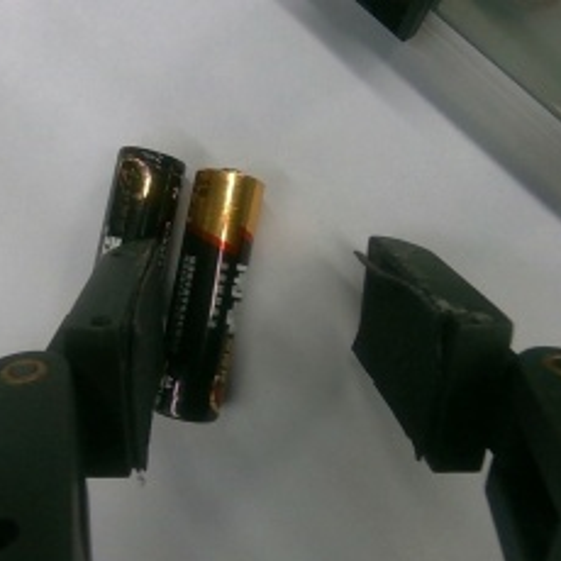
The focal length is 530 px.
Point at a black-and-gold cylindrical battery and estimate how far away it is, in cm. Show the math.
Location: (225, 189)
Edge pixels: (184, 417), (231, 173)
Size in the image = sqrt((231 - 184)^2 + (417 - 173)^2) = 248 px
Actual size: about 4.7 cm
Distance from the camera = focal length * actual size / size in the image = 530 * 4.7 / 248 = 10.0 cm
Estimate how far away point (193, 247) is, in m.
0.105
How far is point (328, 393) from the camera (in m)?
0.113
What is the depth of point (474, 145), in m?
0.109
